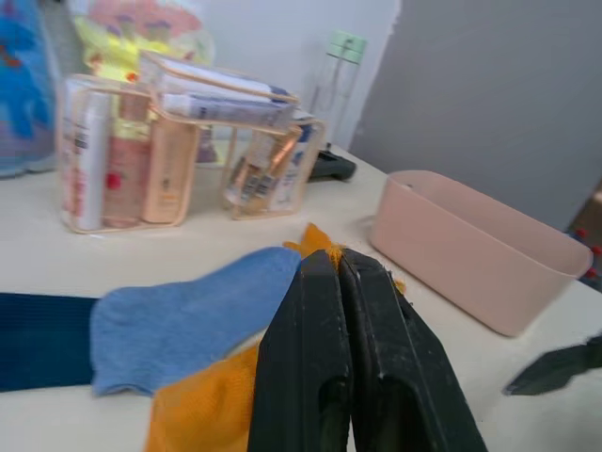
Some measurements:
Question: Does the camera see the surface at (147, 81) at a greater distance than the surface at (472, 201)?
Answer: no

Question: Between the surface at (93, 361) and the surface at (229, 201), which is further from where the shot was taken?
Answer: Between the surface at (229, 201) and the surface at (93, 361), the object deeper in the scene is the surface at (229, 201).

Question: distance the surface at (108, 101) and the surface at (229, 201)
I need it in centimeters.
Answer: The distance of the surface at (108, 101) from the surface at (229, 201) is about 17.7cm.

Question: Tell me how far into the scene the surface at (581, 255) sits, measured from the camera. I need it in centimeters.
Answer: The surface at (581, 255) lies at roughly 43.6cm from the camera.

